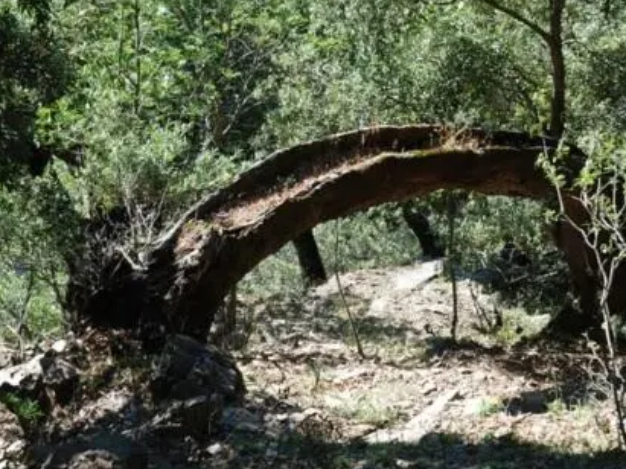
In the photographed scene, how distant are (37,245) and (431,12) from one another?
16.4 ft

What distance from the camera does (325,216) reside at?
9139mm

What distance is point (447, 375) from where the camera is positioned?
9.71m

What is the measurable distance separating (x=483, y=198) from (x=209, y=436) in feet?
23.0

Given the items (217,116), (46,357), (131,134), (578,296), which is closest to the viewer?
(46,357)

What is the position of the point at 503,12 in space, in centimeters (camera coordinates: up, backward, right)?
(247, -1057, 212)

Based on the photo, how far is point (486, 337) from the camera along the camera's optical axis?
12337 millimetres

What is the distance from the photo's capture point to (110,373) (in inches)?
318

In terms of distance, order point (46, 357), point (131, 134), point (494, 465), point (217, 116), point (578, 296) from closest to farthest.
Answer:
1. point (494, 465)
2. point (46, 357)
3. point (131, 134)
4. point (578, 296)
5. point (217, 116)

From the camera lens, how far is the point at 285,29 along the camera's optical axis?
15.0m

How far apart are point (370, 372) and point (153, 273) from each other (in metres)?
2.66

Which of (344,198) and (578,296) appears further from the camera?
(578,296)

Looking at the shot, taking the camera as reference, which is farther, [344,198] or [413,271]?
[413,271]

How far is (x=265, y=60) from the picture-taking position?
49.3 feet

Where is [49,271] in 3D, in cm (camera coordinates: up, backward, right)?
(-43, -1120, -303)

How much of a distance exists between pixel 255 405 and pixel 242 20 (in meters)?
7.55

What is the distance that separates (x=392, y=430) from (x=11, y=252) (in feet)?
16.6

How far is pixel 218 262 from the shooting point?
8.65 metres

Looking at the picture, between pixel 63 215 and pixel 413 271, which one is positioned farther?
pixel 413 271

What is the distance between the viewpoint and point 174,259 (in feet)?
28.3

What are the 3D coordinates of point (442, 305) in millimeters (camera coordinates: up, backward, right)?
(-1041, -13982, 1903)

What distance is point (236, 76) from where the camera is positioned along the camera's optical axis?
48.9 ft

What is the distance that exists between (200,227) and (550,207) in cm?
424
